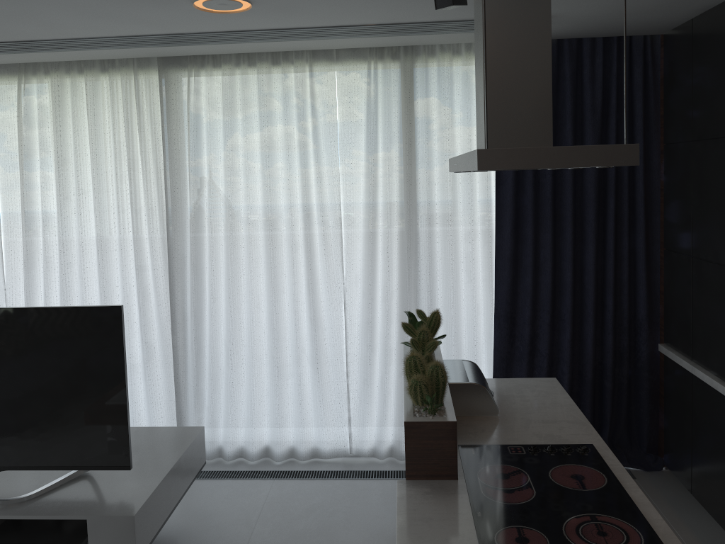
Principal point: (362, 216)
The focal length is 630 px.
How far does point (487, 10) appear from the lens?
229cm

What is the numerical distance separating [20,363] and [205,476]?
159 cm

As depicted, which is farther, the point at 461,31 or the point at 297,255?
the point at 297,255

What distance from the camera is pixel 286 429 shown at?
13.0 feet

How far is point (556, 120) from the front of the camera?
146 inches

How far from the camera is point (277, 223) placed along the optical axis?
3.89 meters

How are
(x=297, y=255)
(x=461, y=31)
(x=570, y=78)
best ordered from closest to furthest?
(x=461, y=31) → (x=570, y=78) → (x=297, y=255)

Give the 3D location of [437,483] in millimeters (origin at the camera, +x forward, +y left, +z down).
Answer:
(2096, -253, 895)

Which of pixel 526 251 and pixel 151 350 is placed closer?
pixel 526 251

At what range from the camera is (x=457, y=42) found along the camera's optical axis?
364 cm

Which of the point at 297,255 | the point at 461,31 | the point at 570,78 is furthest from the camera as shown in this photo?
the point at 297,255

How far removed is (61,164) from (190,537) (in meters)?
2.33

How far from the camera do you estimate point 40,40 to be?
3.24m

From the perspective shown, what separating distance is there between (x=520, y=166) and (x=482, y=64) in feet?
2.32

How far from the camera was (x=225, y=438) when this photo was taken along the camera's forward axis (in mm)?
3986

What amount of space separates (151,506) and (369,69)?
256 centimetres

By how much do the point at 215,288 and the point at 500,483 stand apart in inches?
92.7

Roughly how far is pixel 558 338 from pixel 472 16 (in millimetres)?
1986

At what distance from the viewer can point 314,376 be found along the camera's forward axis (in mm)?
3910

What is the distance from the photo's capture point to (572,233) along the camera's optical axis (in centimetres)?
368

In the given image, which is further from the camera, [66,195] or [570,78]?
[66,195]

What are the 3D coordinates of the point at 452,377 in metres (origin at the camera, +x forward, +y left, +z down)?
(2.73, -0.39, 0.70)

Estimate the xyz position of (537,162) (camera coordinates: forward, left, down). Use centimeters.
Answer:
(175, -49, -15)
